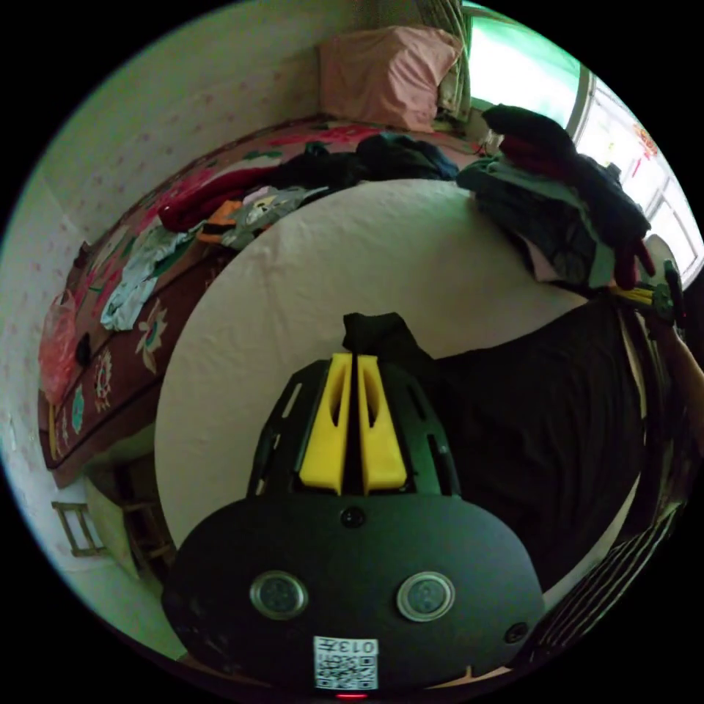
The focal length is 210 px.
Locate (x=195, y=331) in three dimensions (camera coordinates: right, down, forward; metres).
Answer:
(-0.246, -0.038, 0.257)

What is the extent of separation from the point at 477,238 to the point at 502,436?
0.33 metres

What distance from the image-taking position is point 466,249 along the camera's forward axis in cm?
29.0

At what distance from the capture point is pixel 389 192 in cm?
34.4

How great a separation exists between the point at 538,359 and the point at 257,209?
1.870 ft

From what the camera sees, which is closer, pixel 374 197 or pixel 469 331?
pixel 469 331

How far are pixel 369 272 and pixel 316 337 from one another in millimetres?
119

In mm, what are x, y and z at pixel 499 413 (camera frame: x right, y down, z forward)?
(169, 67, 201)

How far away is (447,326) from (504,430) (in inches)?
5.81

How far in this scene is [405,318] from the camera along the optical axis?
25.0 centimetres

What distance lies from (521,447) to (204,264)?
0.68 meters

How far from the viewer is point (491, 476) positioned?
0.18 m

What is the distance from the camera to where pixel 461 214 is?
1.060ft

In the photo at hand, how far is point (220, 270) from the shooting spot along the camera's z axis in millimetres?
364

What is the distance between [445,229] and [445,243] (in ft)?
0.14

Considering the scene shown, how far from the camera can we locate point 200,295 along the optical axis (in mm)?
350

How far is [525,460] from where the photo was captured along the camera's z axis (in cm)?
18.5

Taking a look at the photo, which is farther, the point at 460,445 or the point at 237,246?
the point at 237,246

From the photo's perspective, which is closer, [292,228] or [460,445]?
[460,445]

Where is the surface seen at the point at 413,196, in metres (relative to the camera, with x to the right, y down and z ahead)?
(0.119, -0.331, 0.341)

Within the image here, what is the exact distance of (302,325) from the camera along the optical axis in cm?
25.0
